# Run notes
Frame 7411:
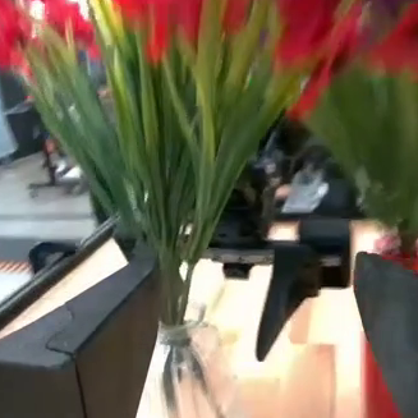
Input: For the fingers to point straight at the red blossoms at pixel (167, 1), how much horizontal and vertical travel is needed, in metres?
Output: Jog 0.027 m to the left and 0.068 m up.
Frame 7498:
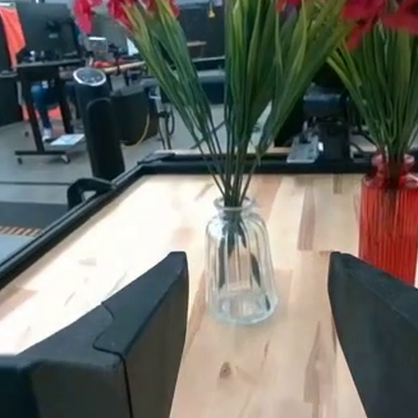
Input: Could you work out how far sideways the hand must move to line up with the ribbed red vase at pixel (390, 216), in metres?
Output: I'd say 0.135 m to the right.
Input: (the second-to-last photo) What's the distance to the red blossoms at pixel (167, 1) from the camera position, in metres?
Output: I'd say 0.126 m.
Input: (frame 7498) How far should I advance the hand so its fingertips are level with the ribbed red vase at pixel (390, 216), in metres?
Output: 0.236 m or so.
